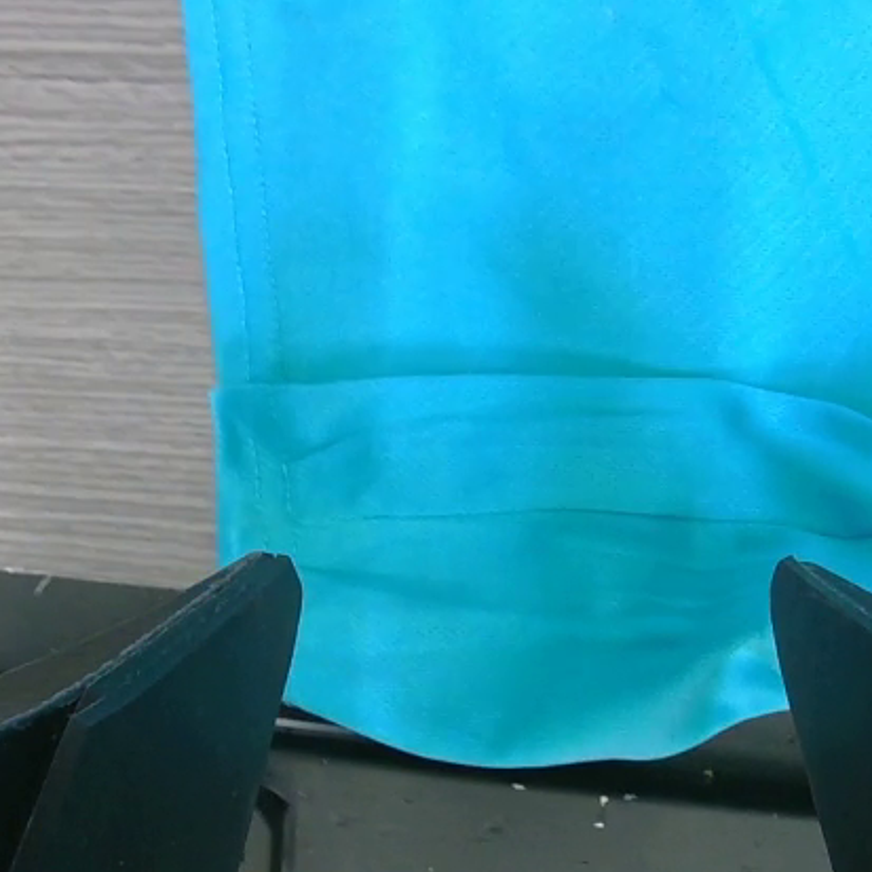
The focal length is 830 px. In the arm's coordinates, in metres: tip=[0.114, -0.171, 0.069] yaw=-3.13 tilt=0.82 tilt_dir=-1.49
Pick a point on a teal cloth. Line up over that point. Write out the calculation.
Teal cloth: at (630, 290)
Going straight down, the gripper lands at: (551, 548)
Gap right in the image ~ 0.019 m
Gap up in the image ~ 0.062 m
Image right, in the arm's axes = (cos(yaw), sin(yaw)) = (cos(-3.13), sin(-3.13)) = (-1.000, -0.012)
Image up, in the arm's axes = (-sin(yaw), cos(yaw)) = (0.012, -1.000)
Move = gap right * image right + gap up * image up = 0.019 * (-1.000, -0.012) + 0.062 * (0.012, -1.000) = (-0.018, -0.062) m
Target = tip + move = (0.114, -0.171) + (-0.018, -0.062) = (0.096, -0.233) m
Distance to move = sqrt((-0.018)**2 + (-0.062)**2) = 0.065 m
Already lined up (within 0.02 m)? 0.065 >= 0.02, so no
